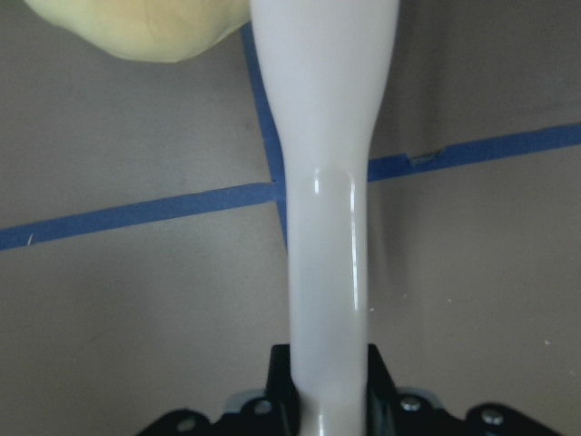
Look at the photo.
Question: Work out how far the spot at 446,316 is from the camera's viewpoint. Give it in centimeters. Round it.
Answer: ~21 centimeters.

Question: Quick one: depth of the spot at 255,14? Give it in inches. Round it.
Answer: ~4 inches.

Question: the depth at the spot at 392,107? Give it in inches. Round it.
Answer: ~7 inches.

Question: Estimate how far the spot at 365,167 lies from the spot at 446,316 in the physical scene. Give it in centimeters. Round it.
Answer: ~13 centimeters.

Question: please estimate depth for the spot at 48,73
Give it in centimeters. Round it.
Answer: ~16 centimeters.

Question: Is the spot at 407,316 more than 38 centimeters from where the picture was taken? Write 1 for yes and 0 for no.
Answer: 0

